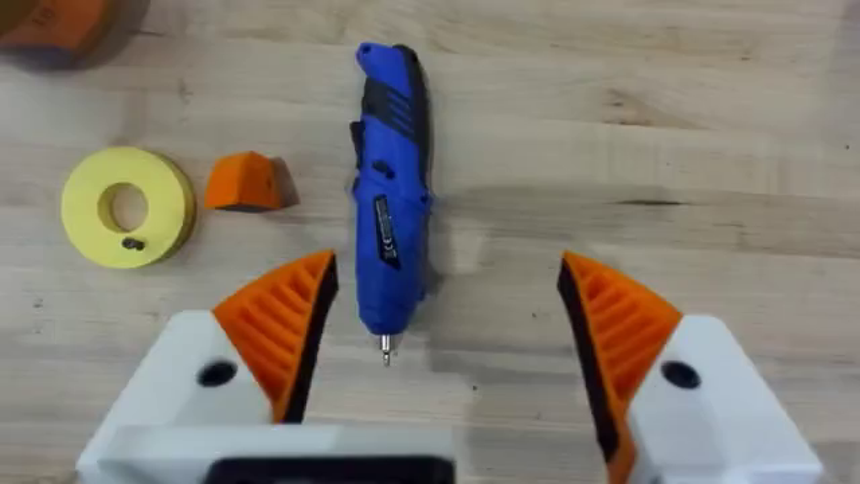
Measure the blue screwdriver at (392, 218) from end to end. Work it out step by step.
Actual size ≈ 20.1 cm
Endpoints: (389, 45), (395, 334)
Size in pixels = √((395 - 389)² + (334 - 45)²) = 289 px
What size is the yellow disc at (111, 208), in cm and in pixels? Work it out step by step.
Actual size ≈ 9.4 cm
Endpoints: (62, 208), (194, 208)
Size in pixels = 194 - 62 = 132 px
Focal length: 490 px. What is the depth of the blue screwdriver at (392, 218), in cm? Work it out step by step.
Depth = focal length · actual size / size in pixels = 490 · 20.1 / 289 = 34.1 cm
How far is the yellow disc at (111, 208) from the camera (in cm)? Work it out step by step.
Depth = focal length · actual size / size in pixels = 490 · 9.4 / 132 = 34.9 cm
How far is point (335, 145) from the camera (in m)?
0.375
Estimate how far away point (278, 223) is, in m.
0.375
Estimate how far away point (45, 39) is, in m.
0.321
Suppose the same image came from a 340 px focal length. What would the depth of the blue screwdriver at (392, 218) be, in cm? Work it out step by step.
Depth = focal length · actual size / size in pixels = 340 · 20.1 / 289 = 23.6 cm
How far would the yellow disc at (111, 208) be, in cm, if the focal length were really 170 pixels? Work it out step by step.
Depth = focal length · actual size / size in pixels = 170 · 9.4 / 132 = 12.1 cm
